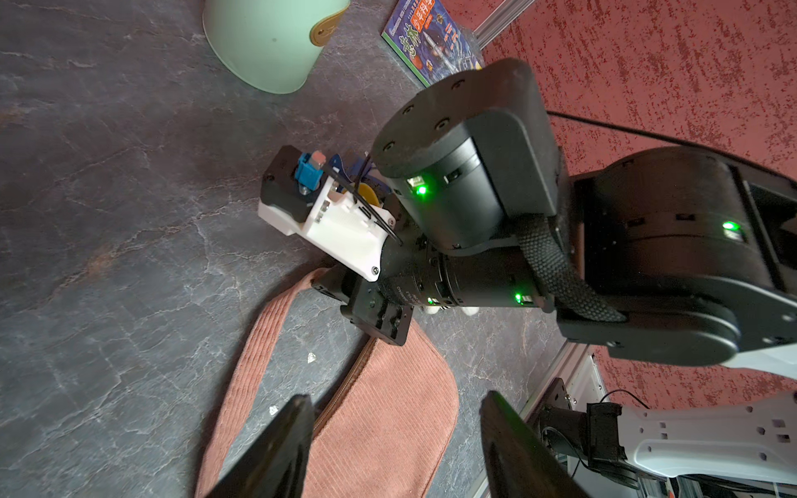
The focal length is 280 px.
how far do I still have to push forward to be even with the strap at (250, 369)
[meters] -> 0.091 m
You're trying to reach the strap at (250, 369). Move left or right? -> left
